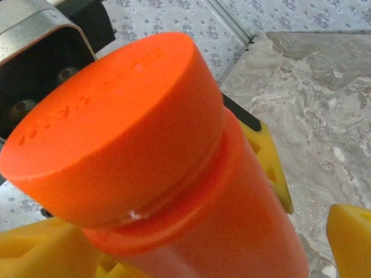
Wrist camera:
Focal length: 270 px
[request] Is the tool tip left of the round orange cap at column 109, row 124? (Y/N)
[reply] N
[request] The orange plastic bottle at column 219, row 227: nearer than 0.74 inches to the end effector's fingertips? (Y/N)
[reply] N
